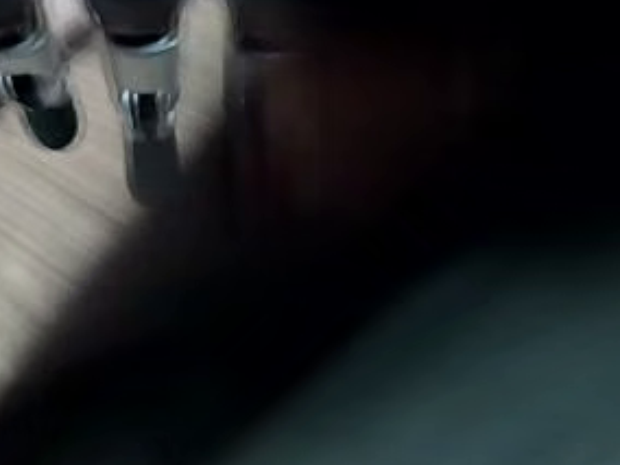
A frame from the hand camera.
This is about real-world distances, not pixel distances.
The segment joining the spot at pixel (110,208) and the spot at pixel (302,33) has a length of 76.5 centimetres.
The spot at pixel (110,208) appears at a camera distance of 79.8 centimetres.
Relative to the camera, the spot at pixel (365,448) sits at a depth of 10.7 centimetres.
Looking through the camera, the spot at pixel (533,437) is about 10.0 centimetres away.
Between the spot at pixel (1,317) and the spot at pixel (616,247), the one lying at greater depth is the spot at pixel (1,317).
